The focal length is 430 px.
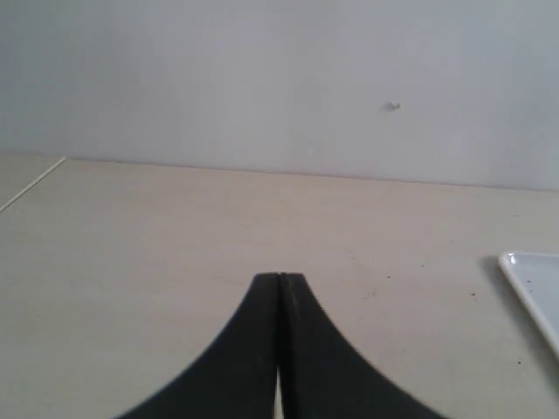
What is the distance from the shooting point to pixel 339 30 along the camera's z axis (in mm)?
608

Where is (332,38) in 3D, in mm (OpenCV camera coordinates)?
(77, -214, 613)

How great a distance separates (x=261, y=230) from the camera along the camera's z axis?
0.531 meters

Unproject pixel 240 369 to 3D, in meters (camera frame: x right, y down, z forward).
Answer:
(-0.006, 0.030, 0.071)

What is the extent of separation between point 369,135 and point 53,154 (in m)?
0.521

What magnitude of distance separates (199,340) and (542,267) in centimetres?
37.8

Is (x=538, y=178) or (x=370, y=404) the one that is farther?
(x=538, y=178)

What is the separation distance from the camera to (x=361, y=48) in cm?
61.6

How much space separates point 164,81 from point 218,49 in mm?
99

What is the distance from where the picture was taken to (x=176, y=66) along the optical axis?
2.114 feet

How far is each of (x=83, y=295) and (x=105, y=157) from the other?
35.4cm

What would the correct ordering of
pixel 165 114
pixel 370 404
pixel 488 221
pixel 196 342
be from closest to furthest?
1. pixel 370 404
2. pixel 196 342
3. pixel 488 221
4. pixel 165 114

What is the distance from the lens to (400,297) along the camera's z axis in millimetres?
428

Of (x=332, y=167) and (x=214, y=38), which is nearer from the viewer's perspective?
(x=214, y=38)

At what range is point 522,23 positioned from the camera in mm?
587

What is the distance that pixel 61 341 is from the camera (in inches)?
14.36

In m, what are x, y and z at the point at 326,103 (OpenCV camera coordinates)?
(0.074, -0.131, 0.654)

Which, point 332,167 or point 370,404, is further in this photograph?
point 332,167

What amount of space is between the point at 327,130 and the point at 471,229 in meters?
0.252

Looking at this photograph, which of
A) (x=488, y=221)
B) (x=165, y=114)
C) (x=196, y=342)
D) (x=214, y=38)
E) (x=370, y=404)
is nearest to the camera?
(x=370, y=404)

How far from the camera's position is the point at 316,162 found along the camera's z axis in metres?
0.699

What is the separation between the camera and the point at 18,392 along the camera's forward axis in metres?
0.320

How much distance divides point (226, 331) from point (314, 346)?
0.057 feet
